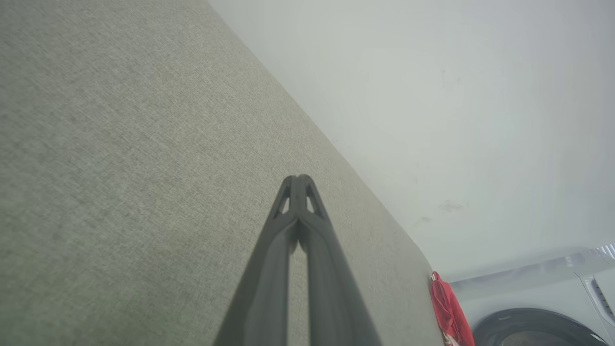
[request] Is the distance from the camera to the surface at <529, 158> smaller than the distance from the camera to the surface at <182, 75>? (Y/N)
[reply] N
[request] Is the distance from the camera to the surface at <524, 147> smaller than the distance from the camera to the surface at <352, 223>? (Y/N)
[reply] N
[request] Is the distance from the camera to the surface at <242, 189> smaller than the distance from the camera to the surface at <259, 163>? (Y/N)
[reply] Y
